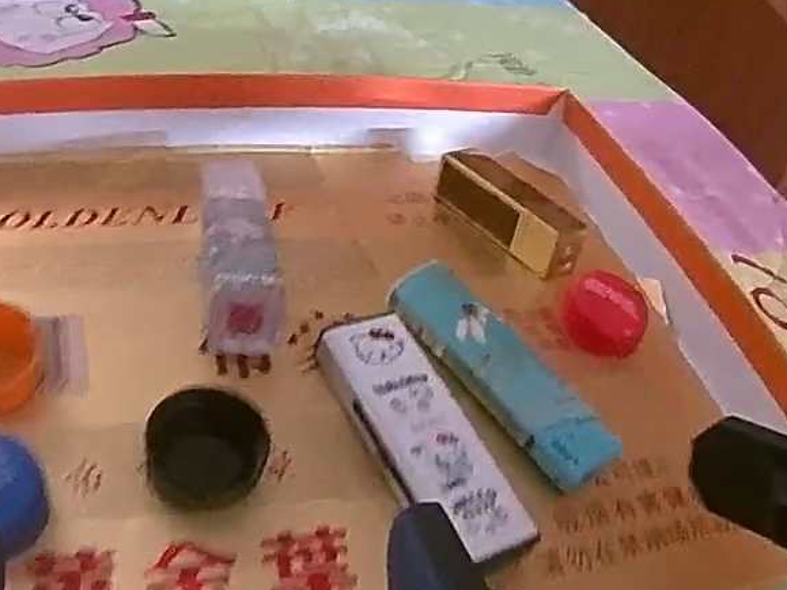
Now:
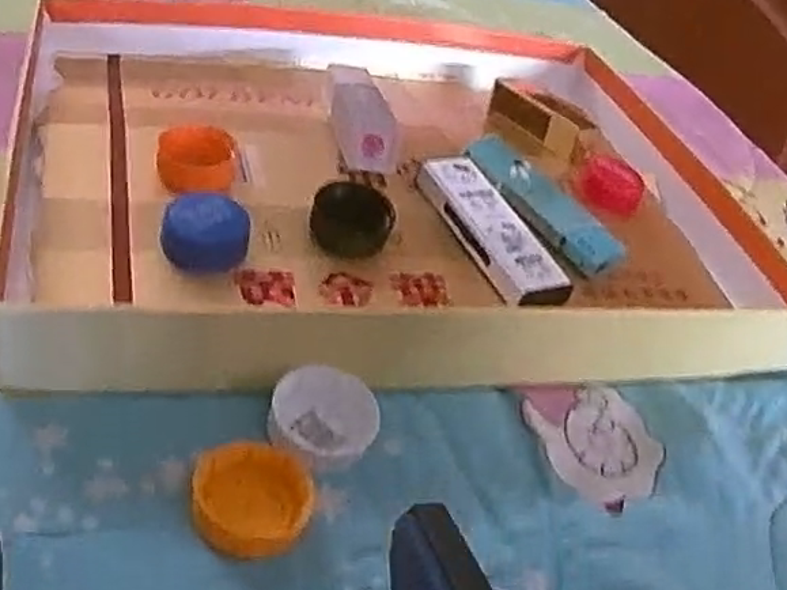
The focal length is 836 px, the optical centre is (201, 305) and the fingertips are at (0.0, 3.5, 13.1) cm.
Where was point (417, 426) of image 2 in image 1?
out of view
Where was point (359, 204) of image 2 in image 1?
[221, 416]
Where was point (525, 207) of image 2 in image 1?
[477, 388]
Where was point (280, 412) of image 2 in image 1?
out of view
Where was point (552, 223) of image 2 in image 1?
[515, 412]
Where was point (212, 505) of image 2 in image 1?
out of view
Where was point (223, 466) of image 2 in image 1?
out of view
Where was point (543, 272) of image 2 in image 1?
[494, 521]
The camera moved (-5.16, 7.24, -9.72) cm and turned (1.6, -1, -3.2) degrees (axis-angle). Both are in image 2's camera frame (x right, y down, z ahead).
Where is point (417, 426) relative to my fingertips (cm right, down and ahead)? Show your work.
Match in image 1: out of view, so can't triangulate
Depth ≈ 23.7 cm
Right of the camera ≈ 6.3 cm
Down from the camera ≈ 3.5 cm
Offset = (right, down, depth) - fingertips = (6.3, 3.5, 23.7) - (0.0, 3.5, 13.1) = (6.3, 0.0, 10.6) cm
Between the fingers? no
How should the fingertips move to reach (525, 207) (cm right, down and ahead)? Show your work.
Match in image 1: (477, 388)
Lens distortion: large, but it has little effect on this depth
Without the rotation = (477, 388) rotated by (-1.6, 1, 3.2) degrees = (488, 428)
Parallax in y = 428 - 207 = 221 px
Pixels from centre = 428 - 305 = 123 px
Depth = (focal length · move down - pixels from centre · move ahead) / parallax = (836 · 7.24 - 123 · (-9.72)) / 221 = (6052.64 - (-1195.56)) / 221 = 7248.2 / 221 = 32.8 cm
Right of the camera ≈ 13.5 cm
Down from the camera ≈ -4.1 cm
Offset = (right, down, depth) - fingertips = (13.5, -4.1, 32.8) - (0.0, 3.5, 13.1) = (13.5, -7.6, 19.7) cm
Between the fingers? no
